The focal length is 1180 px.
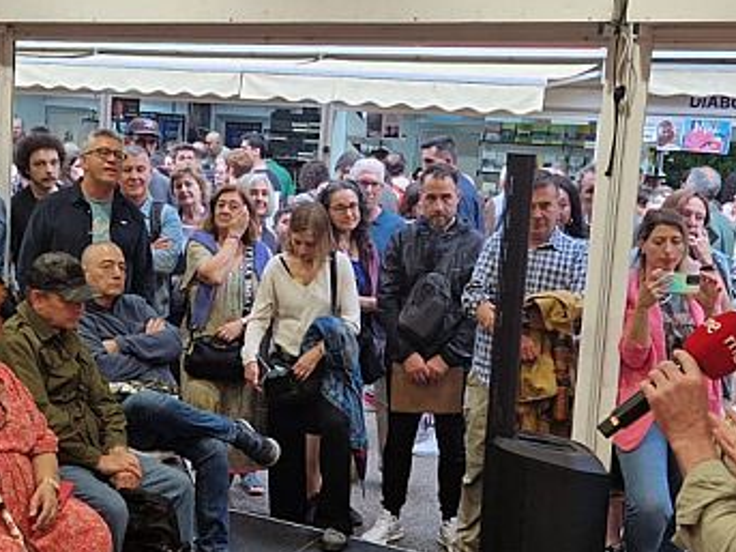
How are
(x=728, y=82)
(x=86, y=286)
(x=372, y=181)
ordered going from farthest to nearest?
(x=372, y=181) → (x=728, y=82) → (x=86, y=286)

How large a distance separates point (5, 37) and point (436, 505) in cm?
275

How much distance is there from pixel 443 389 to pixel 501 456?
0.63 meters

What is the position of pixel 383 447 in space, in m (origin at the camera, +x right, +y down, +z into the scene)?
(0.06, 0.69, 4.77)

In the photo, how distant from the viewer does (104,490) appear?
11.1 ft

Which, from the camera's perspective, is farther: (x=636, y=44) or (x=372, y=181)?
(x=372, y=181)

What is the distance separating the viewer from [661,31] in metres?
3.98

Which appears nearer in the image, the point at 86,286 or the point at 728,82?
the point at 86,286

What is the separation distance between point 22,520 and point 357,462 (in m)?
1.94

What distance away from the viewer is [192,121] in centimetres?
600

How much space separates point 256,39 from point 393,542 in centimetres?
204

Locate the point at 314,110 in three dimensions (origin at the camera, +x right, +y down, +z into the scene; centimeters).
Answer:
(-26, -80, 570)

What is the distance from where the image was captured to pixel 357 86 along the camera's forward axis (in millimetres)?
5412

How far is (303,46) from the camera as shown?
183 inches

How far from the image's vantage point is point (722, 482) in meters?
1.75

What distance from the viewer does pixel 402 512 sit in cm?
499

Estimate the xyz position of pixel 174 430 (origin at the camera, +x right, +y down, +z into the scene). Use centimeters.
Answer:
(-66, 53, 401)

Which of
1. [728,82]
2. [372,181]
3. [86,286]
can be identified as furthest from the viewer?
[372,181]

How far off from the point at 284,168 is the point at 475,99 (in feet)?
4.06

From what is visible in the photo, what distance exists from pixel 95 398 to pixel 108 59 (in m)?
2.36

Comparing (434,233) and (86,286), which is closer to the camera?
(86,286)

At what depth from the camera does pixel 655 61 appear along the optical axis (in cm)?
409

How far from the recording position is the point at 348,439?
451 cm
